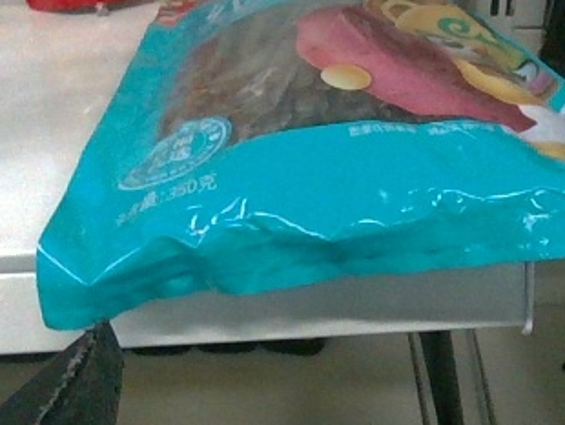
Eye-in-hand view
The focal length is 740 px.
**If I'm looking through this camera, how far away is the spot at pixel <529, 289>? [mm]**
242

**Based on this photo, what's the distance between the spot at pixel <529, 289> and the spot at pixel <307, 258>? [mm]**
77

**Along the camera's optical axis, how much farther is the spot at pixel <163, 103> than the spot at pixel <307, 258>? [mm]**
100

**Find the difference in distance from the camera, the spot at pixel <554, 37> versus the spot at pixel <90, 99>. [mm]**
116

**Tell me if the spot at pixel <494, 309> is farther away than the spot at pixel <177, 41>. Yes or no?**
no

